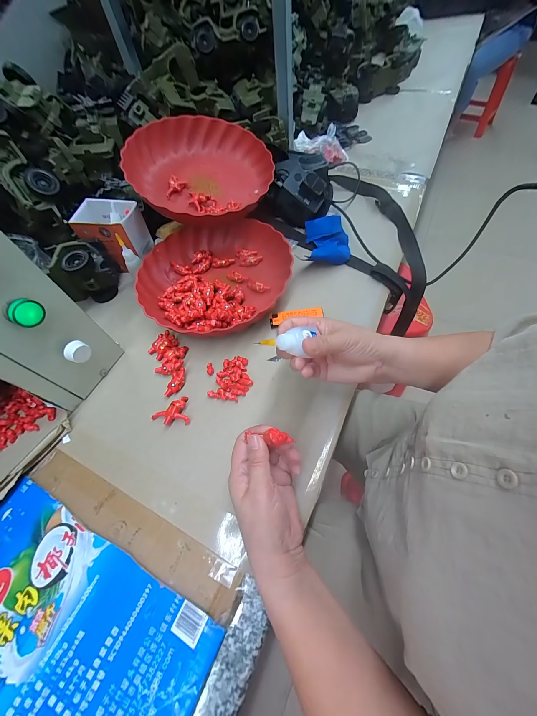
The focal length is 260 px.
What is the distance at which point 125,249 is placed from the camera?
42.7cm

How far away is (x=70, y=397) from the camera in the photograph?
1.155ft

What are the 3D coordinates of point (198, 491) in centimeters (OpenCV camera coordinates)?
(-7.9, 15.1, 29.6)

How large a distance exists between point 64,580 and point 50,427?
0.166 metres

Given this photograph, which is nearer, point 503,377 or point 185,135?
point 503,377

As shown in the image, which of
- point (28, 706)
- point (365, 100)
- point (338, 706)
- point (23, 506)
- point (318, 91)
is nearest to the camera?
point (338, 706)

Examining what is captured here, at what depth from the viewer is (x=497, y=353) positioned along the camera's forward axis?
0.766 feet

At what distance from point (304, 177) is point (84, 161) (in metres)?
0.405

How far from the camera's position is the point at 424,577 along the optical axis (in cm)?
18.2

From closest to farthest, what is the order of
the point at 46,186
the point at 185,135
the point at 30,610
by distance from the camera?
the point at 30,610 → the point at 46,186 → the point at 185,135

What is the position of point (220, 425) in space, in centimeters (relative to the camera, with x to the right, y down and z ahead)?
(-6.2, 8.6, 33.8)

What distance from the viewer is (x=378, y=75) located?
868 mm

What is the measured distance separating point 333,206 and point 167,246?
333 mm

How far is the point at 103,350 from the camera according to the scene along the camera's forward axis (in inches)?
14.55

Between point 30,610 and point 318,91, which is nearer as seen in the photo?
point 30,610

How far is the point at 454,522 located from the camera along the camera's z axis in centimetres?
18.3

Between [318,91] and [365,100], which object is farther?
[365,100]

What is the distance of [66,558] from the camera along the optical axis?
270 mm

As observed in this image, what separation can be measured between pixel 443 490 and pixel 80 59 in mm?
1093

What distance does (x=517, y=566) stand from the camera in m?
0.144

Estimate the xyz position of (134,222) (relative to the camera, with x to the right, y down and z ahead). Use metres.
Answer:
(-0.243, -0.245, 0.477)

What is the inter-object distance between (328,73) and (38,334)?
106.6 centimetres

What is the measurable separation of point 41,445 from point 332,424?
1.185 feet
